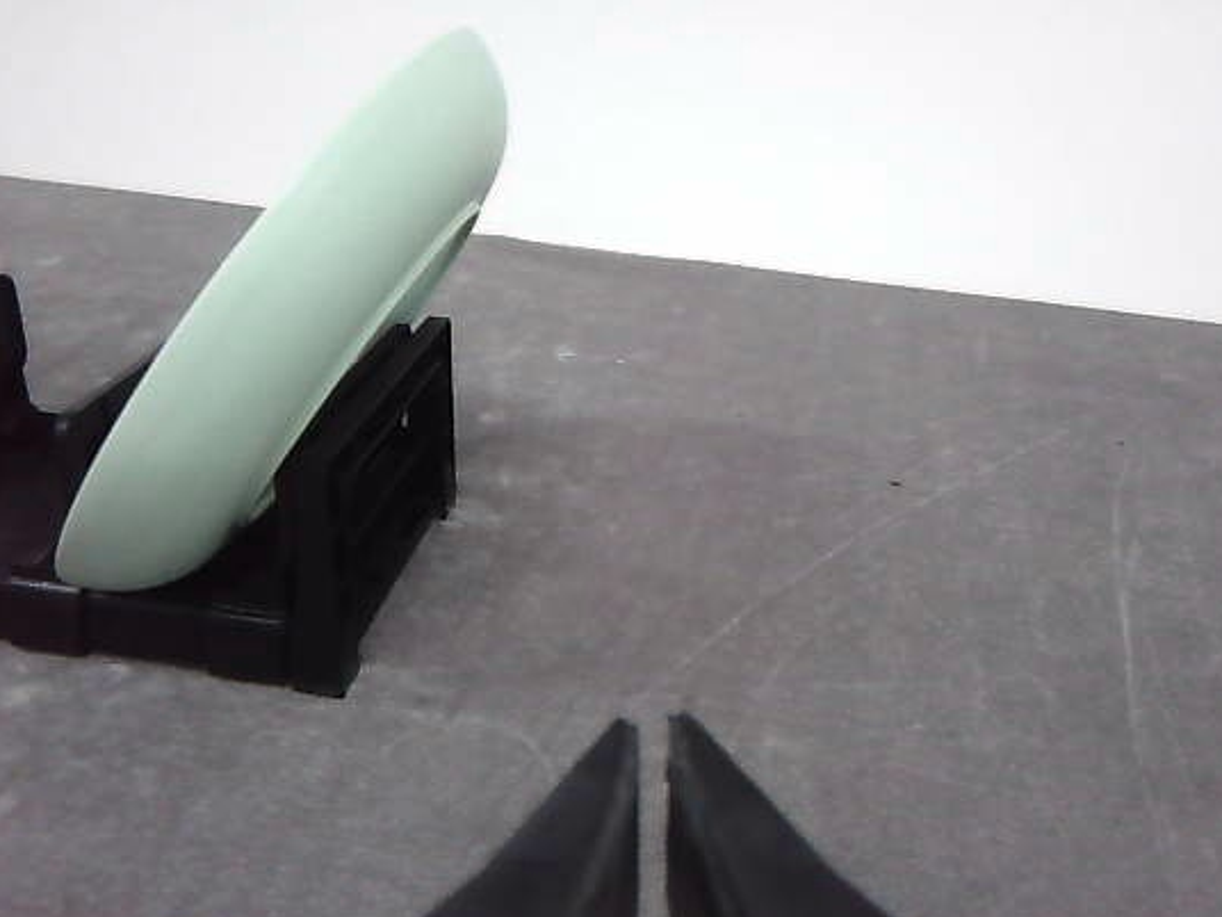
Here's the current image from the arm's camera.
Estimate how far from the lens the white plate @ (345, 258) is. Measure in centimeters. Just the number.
23.2

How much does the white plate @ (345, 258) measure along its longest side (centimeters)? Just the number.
17.2

